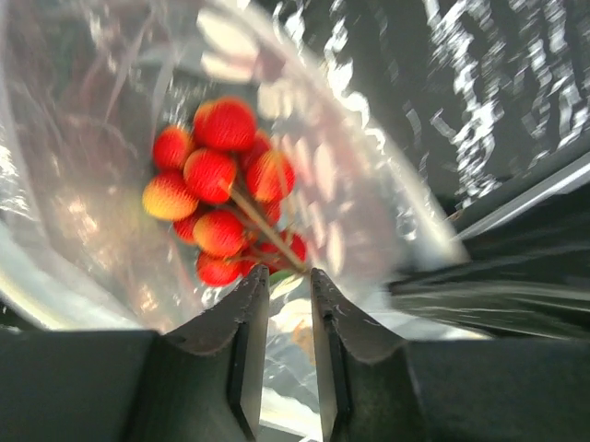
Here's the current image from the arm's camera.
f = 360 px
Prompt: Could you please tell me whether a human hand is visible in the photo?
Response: No, there isn't one.

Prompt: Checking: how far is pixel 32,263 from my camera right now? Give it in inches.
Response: 11.0

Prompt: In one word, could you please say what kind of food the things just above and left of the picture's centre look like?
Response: Fruit

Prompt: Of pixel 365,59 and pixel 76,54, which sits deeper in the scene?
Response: pixel 365,59

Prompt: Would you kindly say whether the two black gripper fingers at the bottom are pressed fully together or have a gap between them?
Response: There's a gap between them.

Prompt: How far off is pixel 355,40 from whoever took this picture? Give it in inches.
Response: 13.2

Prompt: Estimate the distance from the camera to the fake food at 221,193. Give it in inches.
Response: 10.1

